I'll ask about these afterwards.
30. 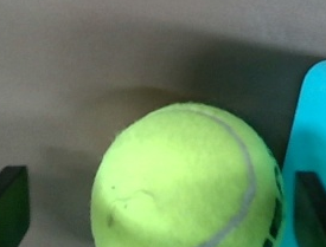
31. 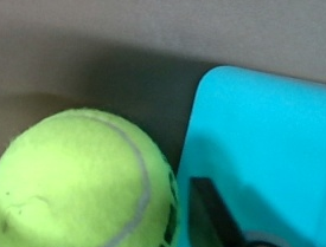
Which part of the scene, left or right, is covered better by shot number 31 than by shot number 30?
Right.
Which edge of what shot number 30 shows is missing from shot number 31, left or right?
Left.
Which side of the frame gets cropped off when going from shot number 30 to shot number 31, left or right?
Left.
